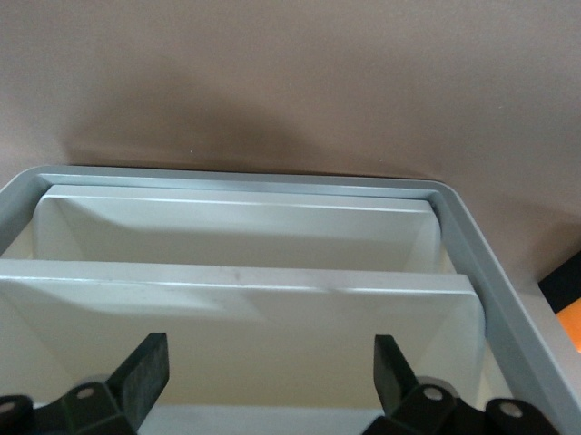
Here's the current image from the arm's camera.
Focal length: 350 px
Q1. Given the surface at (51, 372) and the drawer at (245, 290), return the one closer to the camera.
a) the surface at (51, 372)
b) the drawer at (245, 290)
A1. b

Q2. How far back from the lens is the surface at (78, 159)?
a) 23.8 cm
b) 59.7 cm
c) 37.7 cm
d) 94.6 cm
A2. a

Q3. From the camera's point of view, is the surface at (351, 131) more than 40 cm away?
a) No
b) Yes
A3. a

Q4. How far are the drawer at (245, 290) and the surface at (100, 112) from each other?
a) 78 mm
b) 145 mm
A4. b

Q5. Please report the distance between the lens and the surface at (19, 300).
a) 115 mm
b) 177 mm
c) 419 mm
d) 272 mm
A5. b

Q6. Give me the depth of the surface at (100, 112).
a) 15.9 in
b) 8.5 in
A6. b

